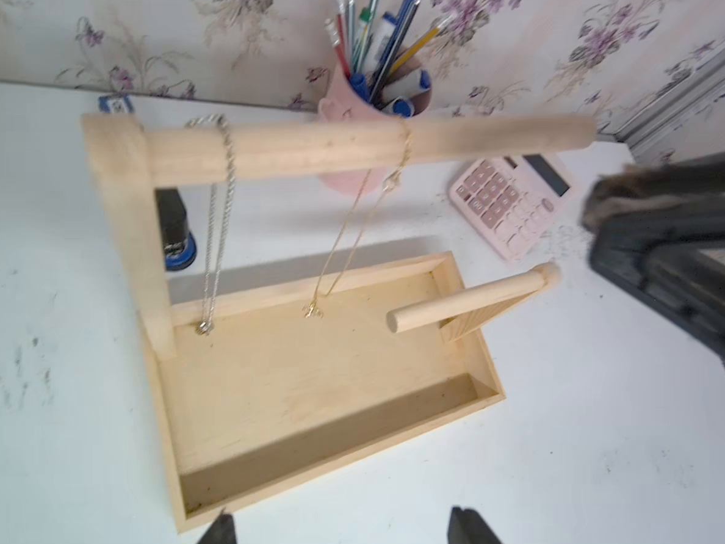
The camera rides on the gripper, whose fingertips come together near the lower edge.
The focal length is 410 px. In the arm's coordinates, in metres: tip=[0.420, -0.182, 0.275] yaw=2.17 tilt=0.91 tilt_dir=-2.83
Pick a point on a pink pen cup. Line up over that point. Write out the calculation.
Pink pen cup: at (339, 108)
Where the gripper would land: (234, 495)
Error right in the image: about 0.050 m
Error up in the image: about 0.297 m
Image right, in the arm's axes = (cos(yaw), sin(yaw)) = (cos(2.17), sin(2.17)) = (-0.564, 0.826)
Image up, in the arm's axes = (-sin(yaw), cos(yaw)) = (-0.826, -0.564)
Move = error right * image right + error up * image up = 0.050 * (-0.564, 0.826) + 0.297 * (-0.826, -0.564) = (-0.274, -0.126) m
New position = tip + move = (0.420, -0.182) + (-0.274, -0.126) = (0.146, -0.308) m
Distance to move = sqrt((-0.274)^2 + (-0.126)^2) = 0.302 m
Lined up already (within 0.02 m)? 0.302 >= 0.02, so no
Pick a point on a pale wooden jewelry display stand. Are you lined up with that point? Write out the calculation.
Pale wooden jewelry display stand: at (282, 396)
Where the gripper would land: (234, 495)
Error right in the image: about 0.032 m
Error up in the image: about 0.074 m
Image right, in the arm's axes = (cos(yaw), sin(yaw)) = (cos(2.17), sin(2.17)) = (-0.564, 0.826)
Image up, in the arm's axes = (-sin(yaw), cos(yaw)) = (-0.826, -0.564)
Move = error right * image right + error up * image up = 0.032 * (-0.564, 0.826) + 0.074 * (-0.826, -0.564) = (-0.079, -0.015) m
New position = tip + move = (0.420, -0.182) + (-0.079, -0.015) = (0.341, -0.197) m
Distance to move = sqrt((-0.079)^2 + (-0.015)^2) = 0.080 m
Lined up (within 0.02 m)? 0.080 >= 0.02, so no
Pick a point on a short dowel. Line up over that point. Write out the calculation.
Short dowel: at (428, 312)
Where the gripper would land: (234, 495)
Error right in the image: about 0.096 m
Error up in the image: about 0.103 m
Image right, in the arm's axes = (cos(yaw), sin(yaw)) = (cos(2.17), sin(2.17)) = (-0.564, 0.826)
Image up, in the arm's axes = (-sin(yaw), cos(yaw)) = (-0.826, -0.564)
Move = error right * image right + error up * image up = 0.096 * (-0.564, 0.826) + 0.103 * (-0.826, -0.564) = (-0.139, 0.021) m
New position = tip + move = (0.420, -0.182) + (-0.139, 0.021) = (0.281, -0.161) m
Distance to move = sqrt((-0.139)^2 + 0.021^2) = 0.141 m
Lined up already (within 0.02 m)? 0.141 >= 0.02, so no
